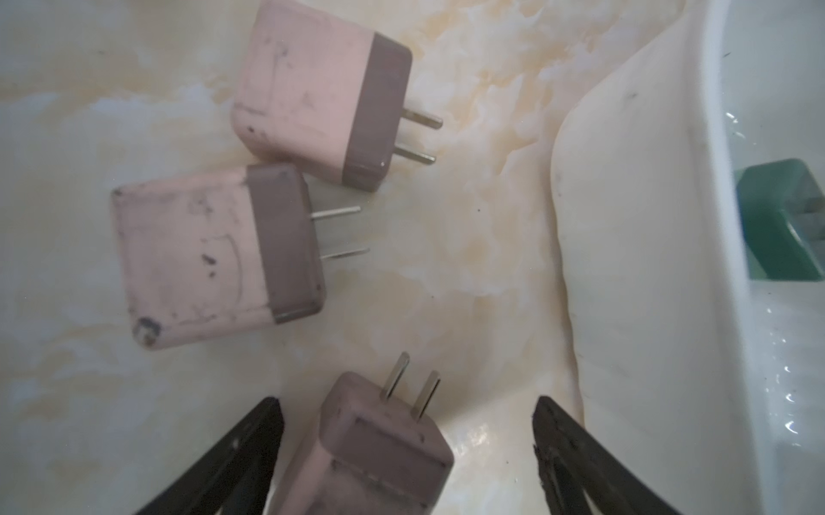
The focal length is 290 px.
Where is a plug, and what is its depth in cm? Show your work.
Location: (221, 258)
Edges: (227, 170), (257, 327)
Apparent span = sqrt((257 - 227)^2 + (327 - 170)^2) = 160 px
Real span ≈ 3.8 cm
Distance = focal length * real span / apparent span = 290 * 3.8 / 160 = 6.9 cm
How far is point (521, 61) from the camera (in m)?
0.130
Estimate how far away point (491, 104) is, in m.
0.124
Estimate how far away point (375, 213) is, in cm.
10.9
